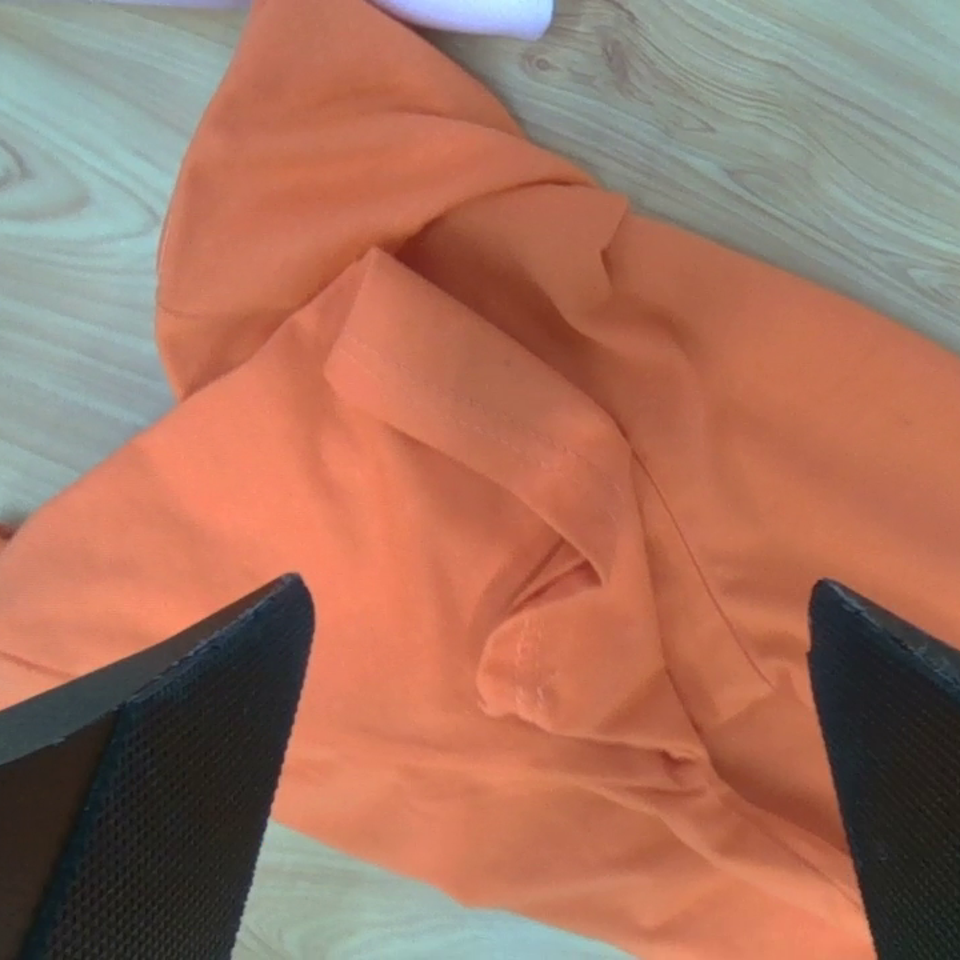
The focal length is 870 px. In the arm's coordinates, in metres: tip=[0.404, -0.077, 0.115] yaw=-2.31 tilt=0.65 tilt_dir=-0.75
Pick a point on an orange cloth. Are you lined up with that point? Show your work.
Orange cloth: at (535, 422)
Where the gripper would land if lowered straight down: (558, 497)
Error right in the picture ≈ -0.006 m
Error up in the picture ≈ 0.019 m
Picture right, in the arm's axes = (cos(yaw), sin(yaw)) = (cos(-2.31), sin(-2.31)) = (-0.674, -0.739)
Picture up, in the arm's axes = (-sin(yaw), cos(yaw)) = (0.739, -0.674)
Move = error right · picture right + error up · picture up = -0.006 · (-0.674, -0.739) + 0.019 · (0.739, -0.674) = (0.018, -0.008) m
Goal = tip + move = (0.404, -0.077) + (0.018, -0.008) = (0.422, -0.085) m
Length of the move = √(0.018² + (-0.008)²) = 0.01970 m
Lined up (within 0.02 m)? 0.01970 < 0.02, so yes
